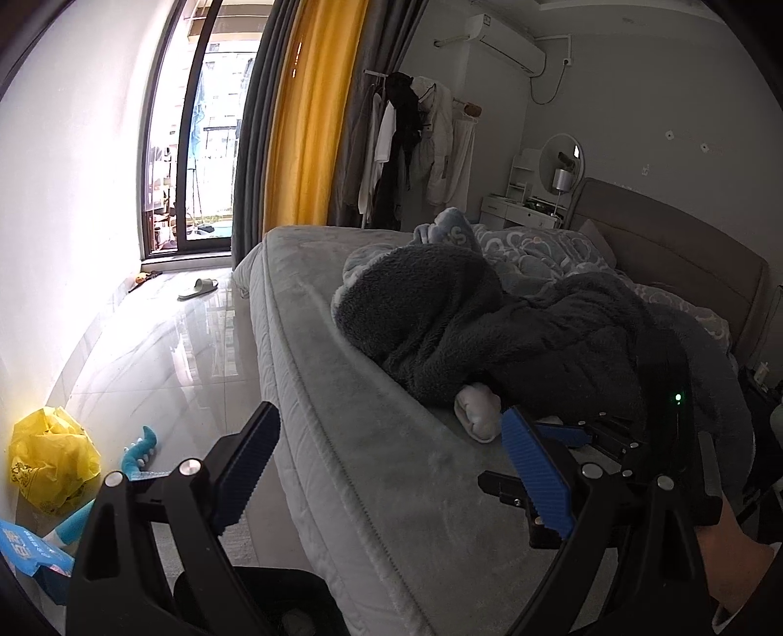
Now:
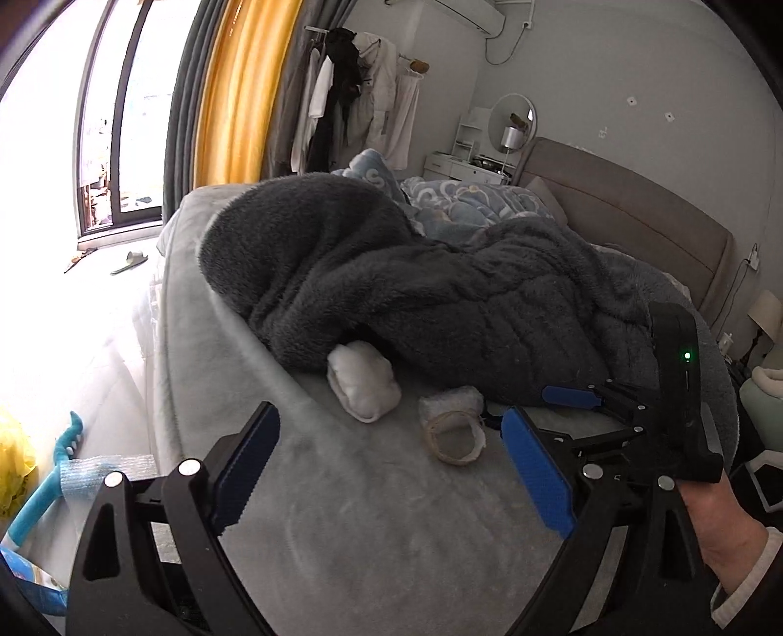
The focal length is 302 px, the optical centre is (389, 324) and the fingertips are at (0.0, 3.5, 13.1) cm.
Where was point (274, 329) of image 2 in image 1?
[414, 373]
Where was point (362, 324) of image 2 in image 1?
[486, 370]
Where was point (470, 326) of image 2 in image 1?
[555, 371]
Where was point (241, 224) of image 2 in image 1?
[384, 286]
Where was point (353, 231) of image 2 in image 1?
[470, 295]
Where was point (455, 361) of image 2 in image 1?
[546, 397]
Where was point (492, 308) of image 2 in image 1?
[567, 356]
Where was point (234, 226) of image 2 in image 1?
[378, 287]
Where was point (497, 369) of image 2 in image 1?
[574, 402]
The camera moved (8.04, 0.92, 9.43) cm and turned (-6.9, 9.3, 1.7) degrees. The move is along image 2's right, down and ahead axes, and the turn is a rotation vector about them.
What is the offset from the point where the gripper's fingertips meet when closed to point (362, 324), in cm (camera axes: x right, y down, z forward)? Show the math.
Match in image 1: (486, 370)
Lens distortion: too large to triangulate
Depth ≈ 26.3 cm
Right of the camera = (x - centre x) · depth / focal length = (362 - 389) · 26.3 / 302 = -2.4 cm
Down from the camera = (y - centre y) · depth / focal length = (324 - 324) · 26.3 / 302 = 0.0 cm
Offset = (right, down, depth) - fingertips = (-2.4, 0.0, 26.3) - (0.0, 3.5, 13.1) = (-2.4, -3.5, 13.2) cm
Between the fingers? no
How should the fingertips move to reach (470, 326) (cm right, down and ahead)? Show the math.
Match in image 1: (555, 371)
Lens distortion: too large to triangulate
Depth ≈ 29.2 cm
Right of the camera ≈ 8.1 cm
Down from the camera ≈ 0.2 cm
Offset = (right, down, depth) - fingertips = (8.1, 0.2, 29.2) - (0.0, 3.5, 13.1) = (8.1, -3.3, 16.1) cm
Between the fingers? no
